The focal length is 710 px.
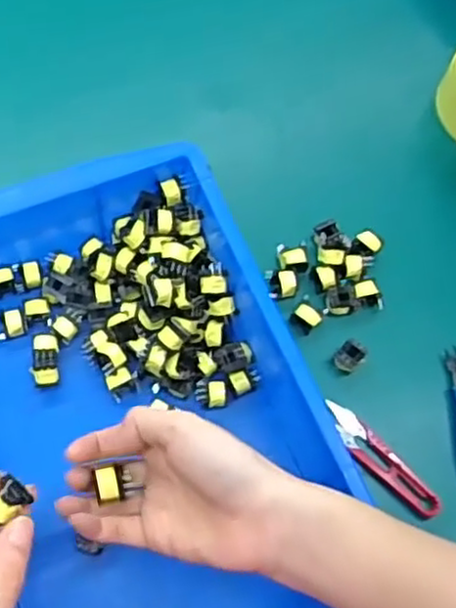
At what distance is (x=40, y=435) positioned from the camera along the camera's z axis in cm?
49.1

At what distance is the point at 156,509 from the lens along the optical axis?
1.273ft

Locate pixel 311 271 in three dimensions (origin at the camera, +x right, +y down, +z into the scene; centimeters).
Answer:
(6.1, -2.4, 55.4)

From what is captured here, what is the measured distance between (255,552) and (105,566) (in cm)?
15.7

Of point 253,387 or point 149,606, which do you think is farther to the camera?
point 253,387

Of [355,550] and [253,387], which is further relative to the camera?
[253,387]

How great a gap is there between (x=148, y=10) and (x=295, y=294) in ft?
1.244

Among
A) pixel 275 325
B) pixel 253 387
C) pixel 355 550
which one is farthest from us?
pixel 253 387

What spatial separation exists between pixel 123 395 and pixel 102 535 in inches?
5.40

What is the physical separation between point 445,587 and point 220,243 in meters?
0.248

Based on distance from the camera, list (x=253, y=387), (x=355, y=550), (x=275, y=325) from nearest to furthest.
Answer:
(x=355, y=550)
(x=275, y=325)
(x=253, y=387)

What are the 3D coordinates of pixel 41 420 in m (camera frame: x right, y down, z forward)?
(-0.134, 0.084, 0.495)

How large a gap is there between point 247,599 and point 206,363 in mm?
158

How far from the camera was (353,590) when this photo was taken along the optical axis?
356 millimetres

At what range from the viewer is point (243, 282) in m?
0.474

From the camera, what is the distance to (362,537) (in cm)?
35.9

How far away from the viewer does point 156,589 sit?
1.509ft

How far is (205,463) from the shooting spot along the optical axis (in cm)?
35.2

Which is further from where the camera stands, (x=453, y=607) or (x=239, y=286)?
(x=239, y=286)

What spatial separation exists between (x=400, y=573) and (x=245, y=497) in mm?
90

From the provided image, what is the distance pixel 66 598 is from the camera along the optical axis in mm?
453

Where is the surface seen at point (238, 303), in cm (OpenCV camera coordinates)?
(0.5, 0.1, 49.1)

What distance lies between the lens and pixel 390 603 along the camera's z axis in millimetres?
363
